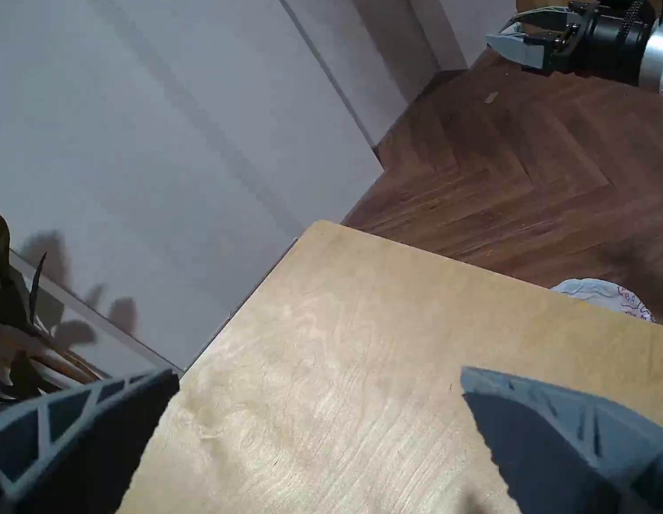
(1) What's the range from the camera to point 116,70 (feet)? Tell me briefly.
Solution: 4.6 feet, roughly.
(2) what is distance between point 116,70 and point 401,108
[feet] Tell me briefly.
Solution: I get 4.6 feet.
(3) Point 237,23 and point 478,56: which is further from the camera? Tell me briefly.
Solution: Point 478,56, I'd say.
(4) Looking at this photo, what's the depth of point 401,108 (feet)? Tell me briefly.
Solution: It's 7.4 feet away.
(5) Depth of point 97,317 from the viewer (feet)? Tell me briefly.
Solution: Roughly 4.9 feet from the viewpoint.
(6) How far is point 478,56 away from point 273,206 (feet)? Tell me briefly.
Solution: It comes to 4.6 feet.
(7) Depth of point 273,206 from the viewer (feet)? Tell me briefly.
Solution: Estimated at 6.2 feet.
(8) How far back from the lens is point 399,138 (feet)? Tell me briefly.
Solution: I'd say 6.9 feet.
